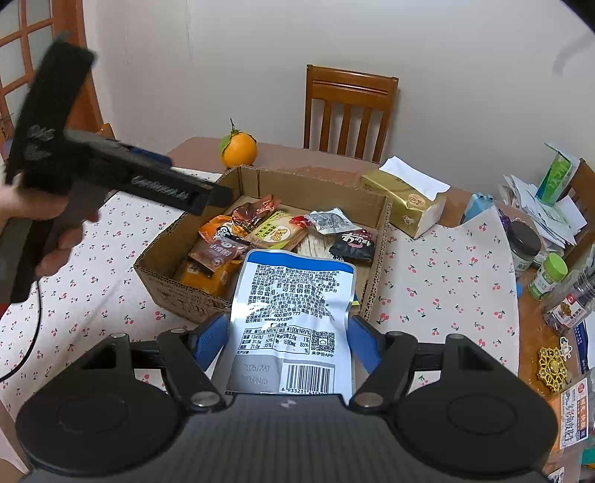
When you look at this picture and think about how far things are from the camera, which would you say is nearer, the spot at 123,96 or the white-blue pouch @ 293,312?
white-blue pouch @ 293,312
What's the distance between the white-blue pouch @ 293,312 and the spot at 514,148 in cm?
135.7
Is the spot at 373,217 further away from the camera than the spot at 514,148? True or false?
False.
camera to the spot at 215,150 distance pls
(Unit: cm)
63.8
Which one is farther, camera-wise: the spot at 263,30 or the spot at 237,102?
spot at 237,102
